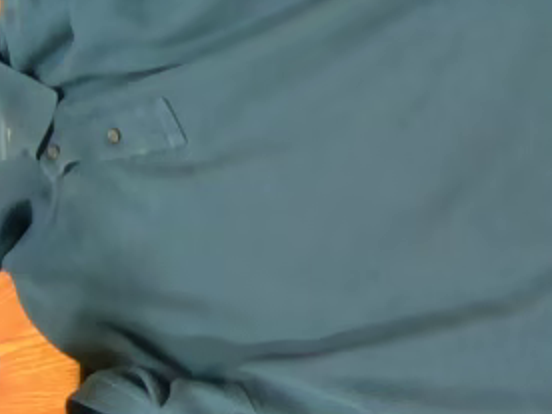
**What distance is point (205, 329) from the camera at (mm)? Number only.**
483

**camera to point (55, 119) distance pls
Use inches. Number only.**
21.5

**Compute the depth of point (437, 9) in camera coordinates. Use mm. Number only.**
354

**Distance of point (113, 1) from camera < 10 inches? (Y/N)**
N.

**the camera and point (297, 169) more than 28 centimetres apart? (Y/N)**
Y.

